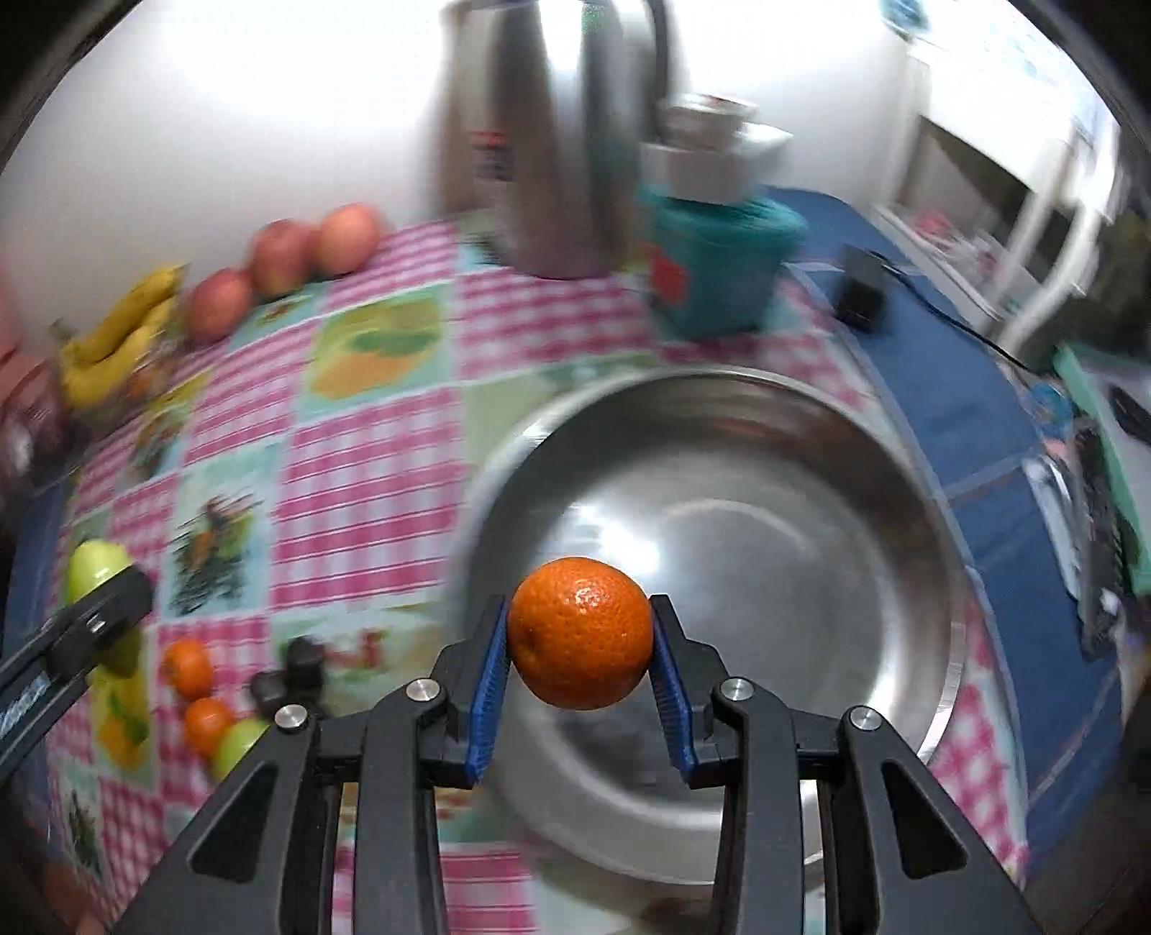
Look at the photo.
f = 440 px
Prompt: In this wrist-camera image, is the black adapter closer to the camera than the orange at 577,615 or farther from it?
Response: farther

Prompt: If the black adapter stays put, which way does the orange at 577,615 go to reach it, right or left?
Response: right

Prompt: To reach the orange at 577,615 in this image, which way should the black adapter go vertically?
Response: down

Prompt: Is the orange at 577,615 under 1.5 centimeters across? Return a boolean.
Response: false

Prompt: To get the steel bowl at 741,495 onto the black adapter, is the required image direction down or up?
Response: up

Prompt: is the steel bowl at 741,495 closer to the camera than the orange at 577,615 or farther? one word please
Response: farther

